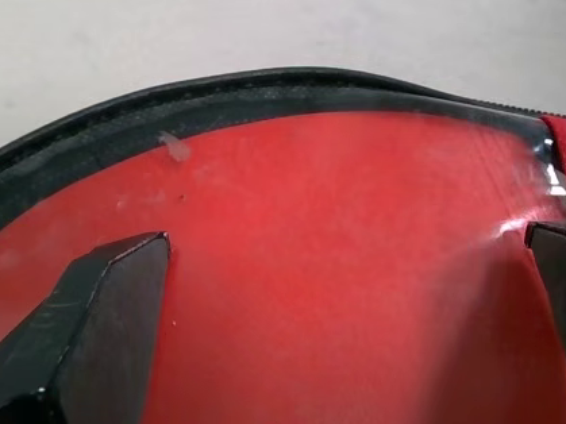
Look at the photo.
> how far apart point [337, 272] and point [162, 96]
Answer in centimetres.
~5.2 cm
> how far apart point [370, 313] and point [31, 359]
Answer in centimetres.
~6.2 cm
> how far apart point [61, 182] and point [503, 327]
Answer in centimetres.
~9.1 cm
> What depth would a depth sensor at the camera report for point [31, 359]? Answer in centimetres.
~6.3 cm
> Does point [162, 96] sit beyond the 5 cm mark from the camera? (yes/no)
yes
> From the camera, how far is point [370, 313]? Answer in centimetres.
~10.4 cm
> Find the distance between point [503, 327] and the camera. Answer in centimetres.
~10.3 cm
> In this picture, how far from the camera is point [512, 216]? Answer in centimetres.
~11.2 cm
